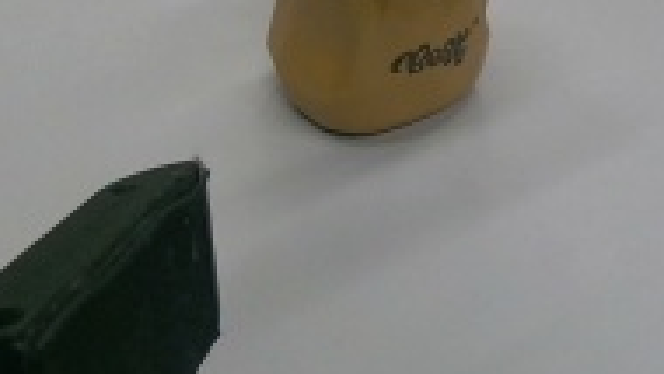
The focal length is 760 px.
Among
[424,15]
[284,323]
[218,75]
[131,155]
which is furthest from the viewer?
[218,75]

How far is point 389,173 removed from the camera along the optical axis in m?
0.273

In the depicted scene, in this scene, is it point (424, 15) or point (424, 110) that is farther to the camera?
point (424, 110)

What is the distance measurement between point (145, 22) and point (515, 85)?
16.4 centimetres

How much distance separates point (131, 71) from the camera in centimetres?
31.9

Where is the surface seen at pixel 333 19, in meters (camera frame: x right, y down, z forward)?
(0.001, -0.056, 0.255)

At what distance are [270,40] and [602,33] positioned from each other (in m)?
0.158

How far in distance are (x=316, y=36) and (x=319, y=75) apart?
1.4cm

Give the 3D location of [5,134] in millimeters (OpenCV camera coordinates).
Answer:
(-115, -19, 293)

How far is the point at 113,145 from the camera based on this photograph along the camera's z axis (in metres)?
0.287

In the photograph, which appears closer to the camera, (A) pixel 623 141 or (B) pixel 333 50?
(B) pixel 333 50

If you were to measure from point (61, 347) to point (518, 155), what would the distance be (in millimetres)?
230

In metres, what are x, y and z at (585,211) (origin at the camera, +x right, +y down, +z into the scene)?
(0.089, 0.009, 0.257)

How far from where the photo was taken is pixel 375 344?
0.221m

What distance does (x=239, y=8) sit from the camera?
1.162 ft

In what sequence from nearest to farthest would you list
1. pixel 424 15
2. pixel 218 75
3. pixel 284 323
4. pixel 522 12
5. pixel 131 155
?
pixel 284 323 < pixel 424 15 < pixel 131 155 < pixel 218 75 < pixel 522 12

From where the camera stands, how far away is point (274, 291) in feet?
0.774

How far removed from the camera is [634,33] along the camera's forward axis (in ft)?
1.116

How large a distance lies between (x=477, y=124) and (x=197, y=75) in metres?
0.115

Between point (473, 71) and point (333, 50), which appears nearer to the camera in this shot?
point (333, 50)

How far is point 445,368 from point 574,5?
220mm

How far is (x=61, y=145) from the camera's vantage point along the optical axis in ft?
0.944

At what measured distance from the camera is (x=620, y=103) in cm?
30.0
